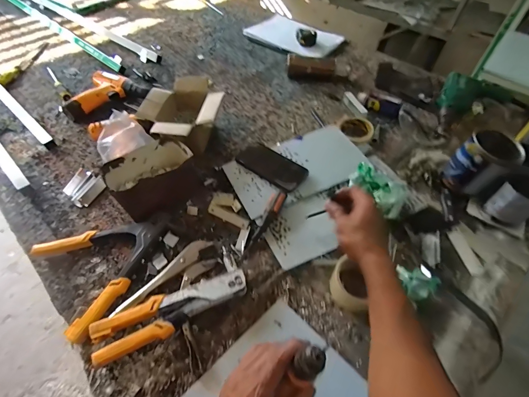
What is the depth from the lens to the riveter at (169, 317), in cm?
47.2
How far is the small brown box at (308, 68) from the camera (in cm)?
93.6
